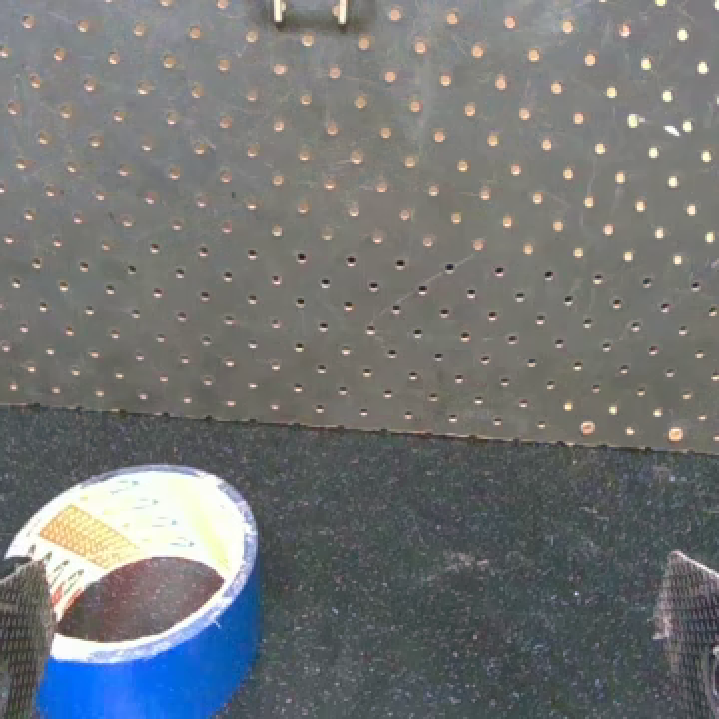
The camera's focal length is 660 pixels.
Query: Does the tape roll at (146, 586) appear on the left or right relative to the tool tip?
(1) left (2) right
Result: (1) left
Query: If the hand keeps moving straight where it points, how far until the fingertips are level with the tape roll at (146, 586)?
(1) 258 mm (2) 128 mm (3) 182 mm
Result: (2) 128 mm
